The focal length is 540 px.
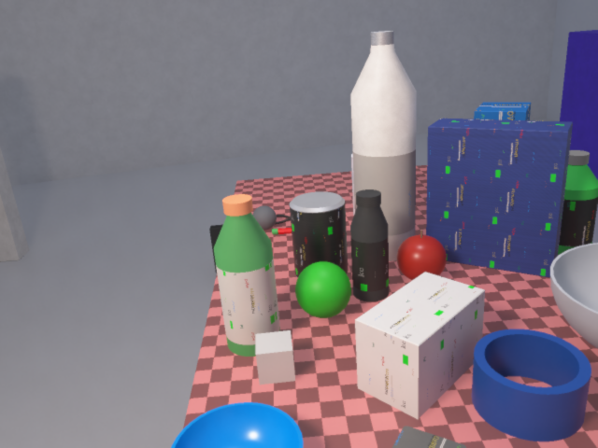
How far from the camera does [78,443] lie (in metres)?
1.346

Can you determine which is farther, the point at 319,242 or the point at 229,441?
the point at 319,242

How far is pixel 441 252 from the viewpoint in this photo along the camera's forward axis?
68.4 centimetres

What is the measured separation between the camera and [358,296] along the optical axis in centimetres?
67.5

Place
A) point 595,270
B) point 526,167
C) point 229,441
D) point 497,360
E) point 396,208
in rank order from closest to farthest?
1. point 229,441
2. point 497,360
3. point 595,270
4. point 526,167
5. point 396,208

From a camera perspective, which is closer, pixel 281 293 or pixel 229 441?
pixel 229 441

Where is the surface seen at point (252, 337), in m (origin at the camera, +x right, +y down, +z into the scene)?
(-0.049, 0.121, 0.571)

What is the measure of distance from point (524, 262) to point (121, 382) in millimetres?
1256

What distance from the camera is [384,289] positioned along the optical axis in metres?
0.669

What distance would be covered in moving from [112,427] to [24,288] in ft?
3.442

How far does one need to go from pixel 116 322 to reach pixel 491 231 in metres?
1.517

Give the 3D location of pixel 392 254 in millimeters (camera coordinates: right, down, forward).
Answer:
(135, 44, 768)

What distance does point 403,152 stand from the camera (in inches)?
28.26

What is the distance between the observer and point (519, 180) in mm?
668

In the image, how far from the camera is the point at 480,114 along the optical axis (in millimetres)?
788

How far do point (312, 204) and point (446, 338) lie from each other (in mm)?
273

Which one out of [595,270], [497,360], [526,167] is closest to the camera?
[497,360]

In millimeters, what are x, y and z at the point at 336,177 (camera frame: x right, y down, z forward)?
(83, -101, 1174)

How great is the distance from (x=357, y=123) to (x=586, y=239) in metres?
0.353

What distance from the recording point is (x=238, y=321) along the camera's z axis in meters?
0.566

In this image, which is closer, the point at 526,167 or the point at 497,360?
the point at 497,360

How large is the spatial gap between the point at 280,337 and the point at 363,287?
0.159 m

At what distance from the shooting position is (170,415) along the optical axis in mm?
1417
